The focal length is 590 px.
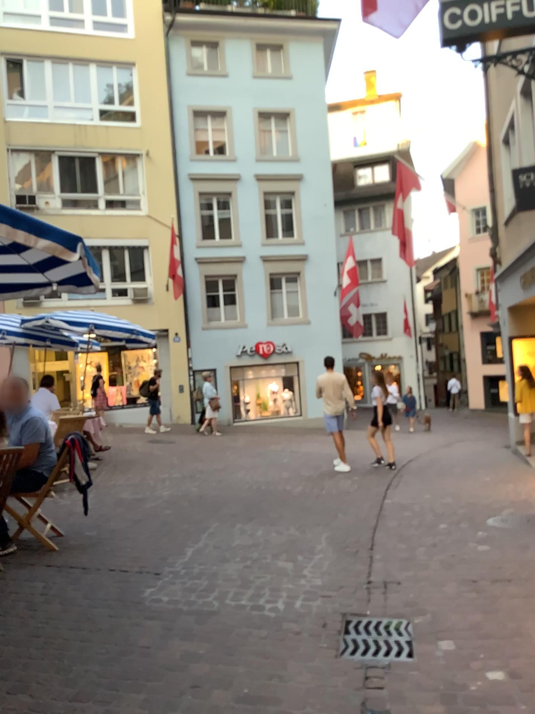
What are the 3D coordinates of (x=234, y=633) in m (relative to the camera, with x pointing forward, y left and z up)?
(3.09, 0.17, -1.49)

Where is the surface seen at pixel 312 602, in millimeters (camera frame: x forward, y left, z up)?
(3480, -272, -1502)

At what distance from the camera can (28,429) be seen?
14.9 ft

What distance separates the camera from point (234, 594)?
11.8 feet

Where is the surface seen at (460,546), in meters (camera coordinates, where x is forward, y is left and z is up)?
(4.29, -1.42, -1.44)

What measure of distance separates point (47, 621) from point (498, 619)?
244 cm

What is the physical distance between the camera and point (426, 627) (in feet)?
10.2

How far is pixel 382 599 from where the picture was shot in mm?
3496

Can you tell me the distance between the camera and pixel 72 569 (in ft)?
13.2

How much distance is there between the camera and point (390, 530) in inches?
189

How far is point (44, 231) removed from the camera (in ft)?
8.97

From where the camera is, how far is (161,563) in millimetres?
4137

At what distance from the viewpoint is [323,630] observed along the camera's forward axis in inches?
123

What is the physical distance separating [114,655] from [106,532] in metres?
2.09

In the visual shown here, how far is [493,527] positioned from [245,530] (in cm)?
199
